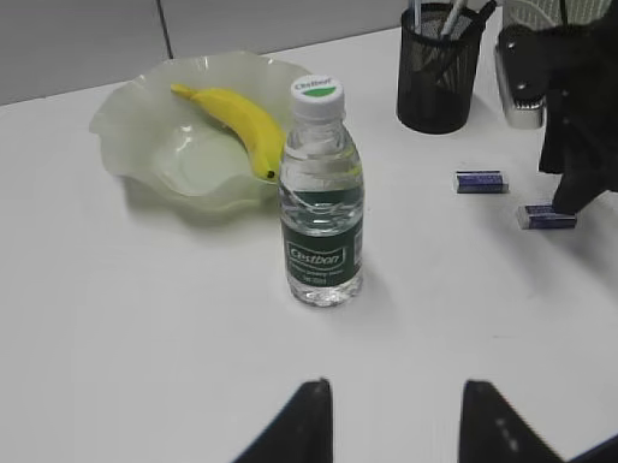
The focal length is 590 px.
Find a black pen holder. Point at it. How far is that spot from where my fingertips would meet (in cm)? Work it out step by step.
Where the fingertips would meet: at (396, 437), depth ≈ 12.0 cm
Black pen holder: at (437, 70), depth ≈ 56.3 cm
Forward = object depth − fingertip depth = 56.3 − 12.0 = 44.3 cm
Right of the fingertips ≈ 4.9 cm
Down from the fingertips ≈ -21.8 cm
Distance = √(forward² + right² + down²) = √(44.3² + 4.9² + (-21.8)²) = 49.6 cm
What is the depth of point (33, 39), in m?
0.580
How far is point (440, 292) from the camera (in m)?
0.465
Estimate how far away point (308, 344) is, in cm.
42.5
